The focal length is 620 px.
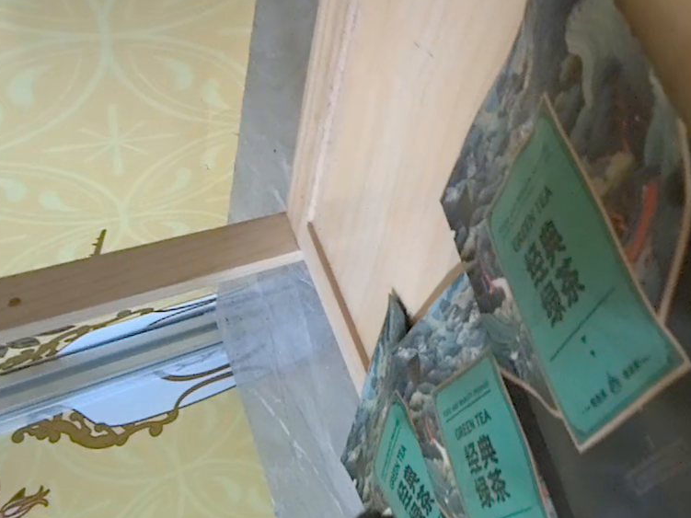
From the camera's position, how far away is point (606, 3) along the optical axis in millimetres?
92

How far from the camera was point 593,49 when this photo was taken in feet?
0.32

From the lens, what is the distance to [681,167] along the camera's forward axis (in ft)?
0.27

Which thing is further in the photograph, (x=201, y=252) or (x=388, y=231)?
(x=201, y=252)

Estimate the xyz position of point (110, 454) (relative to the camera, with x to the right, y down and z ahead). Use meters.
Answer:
(-0.205, 0.169, 0.718)

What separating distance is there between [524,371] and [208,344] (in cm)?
63.9

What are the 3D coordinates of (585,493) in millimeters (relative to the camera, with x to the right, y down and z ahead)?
(48, 44, 121)

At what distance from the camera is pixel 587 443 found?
0.380ft

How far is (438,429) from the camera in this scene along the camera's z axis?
18.1 centimetres

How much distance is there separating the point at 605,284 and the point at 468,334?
6.4cm

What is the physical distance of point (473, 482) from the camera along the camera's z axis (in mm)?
167

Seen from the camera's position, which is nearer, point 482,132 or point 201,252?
point 482,132

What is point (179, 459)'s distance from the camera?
72.3 centimetres

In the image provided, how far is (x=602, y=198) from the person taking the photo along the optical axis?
0.325ft

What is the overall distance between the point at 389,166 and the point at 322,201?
64mm

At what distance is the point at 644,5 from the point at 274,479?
22.98 inches

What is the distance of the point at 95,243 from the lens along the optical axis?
0.57 m

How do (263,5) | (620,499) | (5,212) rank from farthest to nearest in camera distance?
(5,212) → (263,5) → (620,499)

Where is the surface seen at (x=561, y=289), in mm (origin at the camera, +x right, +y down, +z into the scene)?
(41, 6, 115)

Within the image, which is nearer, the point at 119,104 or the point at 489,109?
the point at 489,109

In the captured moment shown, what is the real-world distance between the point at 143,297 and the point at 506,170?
0.574 ft

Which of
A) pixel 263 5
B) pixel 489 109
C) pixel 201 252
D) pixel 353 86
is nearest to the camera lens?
pixel 489 109

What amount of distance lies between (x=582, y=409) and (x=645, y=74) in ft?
0.20
